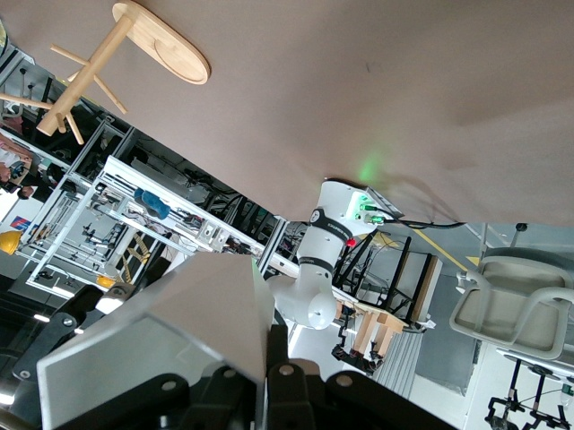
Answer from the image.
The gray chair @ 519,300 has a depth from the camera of 61.5 in.
